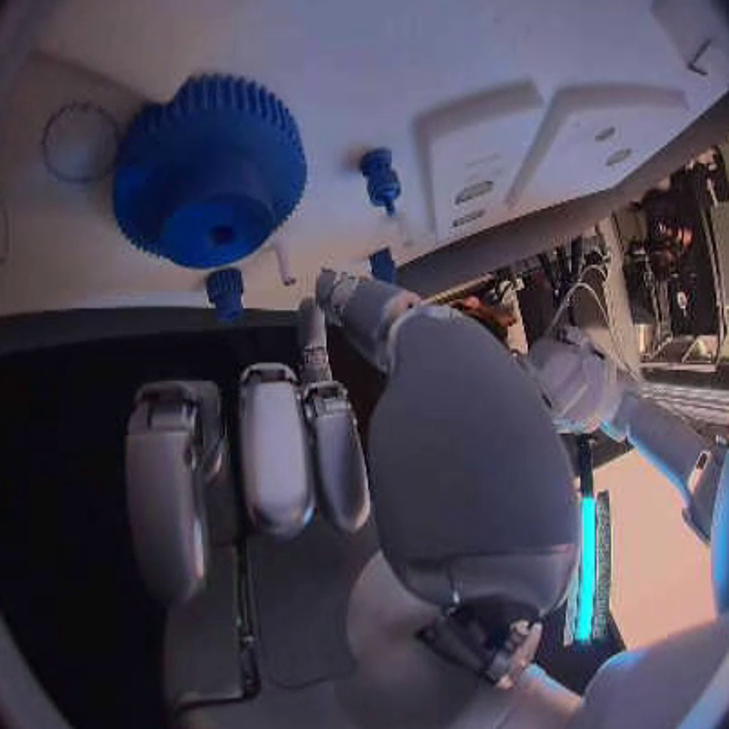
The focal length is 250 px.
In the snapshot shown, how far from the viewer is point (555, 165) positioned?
10.5cm

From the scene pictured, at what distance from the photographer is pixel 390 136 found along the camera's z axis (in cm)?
7.9

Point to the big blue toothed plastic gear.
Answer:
(211, 169)

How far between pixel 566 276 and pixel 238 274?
813 mm

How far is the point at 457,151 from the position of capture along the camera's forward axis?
0.084 meters

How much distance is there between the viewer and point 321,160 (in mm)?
81

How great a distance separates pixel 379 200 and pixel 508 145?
0.221 ft

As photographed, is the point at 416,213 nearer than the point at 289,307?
Yes

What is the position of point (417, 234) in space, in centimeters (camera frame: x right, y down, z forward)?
(4.3, -8.4, 18.4)

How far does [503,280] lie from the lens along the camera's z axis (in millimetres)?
1245

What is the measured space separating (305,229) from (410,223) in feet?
0.253

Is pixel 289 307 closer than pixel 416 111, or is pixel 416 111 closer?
pixel 416 111

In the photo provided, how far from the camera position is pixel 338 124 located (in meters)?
0.067

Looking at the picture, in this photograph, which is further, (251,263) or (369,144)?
(251,263)

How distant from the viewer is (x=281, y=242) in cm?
12.6

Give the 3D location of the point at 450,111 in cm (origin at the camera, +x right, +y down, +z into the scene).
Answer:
(3.2, -7.7, 7.0)

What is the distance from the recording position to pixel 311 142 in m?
0.071

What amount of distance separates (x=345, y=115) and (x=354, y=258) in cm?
12.4
